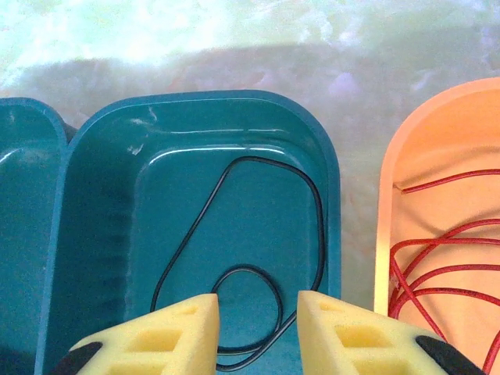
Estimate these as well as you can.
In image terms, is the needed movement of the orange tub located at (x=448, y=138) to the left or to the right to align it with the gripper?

Left

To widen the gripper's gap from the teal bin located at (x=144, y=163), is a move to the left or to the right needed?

Right

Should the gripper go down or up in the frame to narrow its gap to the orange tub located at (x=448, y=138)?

Up

